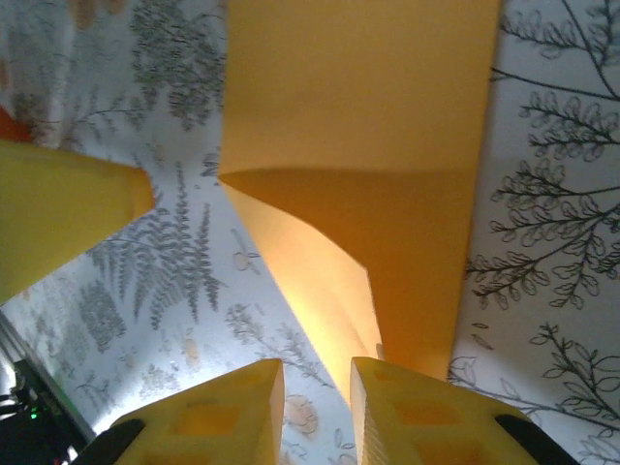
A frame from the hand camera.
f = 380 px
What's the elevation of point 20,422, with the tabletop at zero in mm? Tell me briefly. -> Measured up from the tabletop, point 20,422 is at 29 mm.
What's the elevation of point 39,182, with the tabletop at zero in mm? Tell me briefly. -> Measured up from the tabletop, point 39,182 is at 74 mm.
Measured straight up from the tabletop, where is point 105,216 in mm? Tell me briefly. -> Relative to the tabletop, the height of point 105,216 is 60 mm.
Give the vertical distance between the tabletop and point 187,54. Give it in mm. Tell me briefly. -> Relative to the tabletop, the height of point 187,54 is 0 mm.
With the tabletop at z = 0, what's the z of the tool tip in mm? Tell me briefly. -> The fingertips are 34 mm off the tabletop.
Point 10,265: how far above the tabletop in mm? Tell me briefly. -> Point 10,265 is 82 mm above the tabletop.
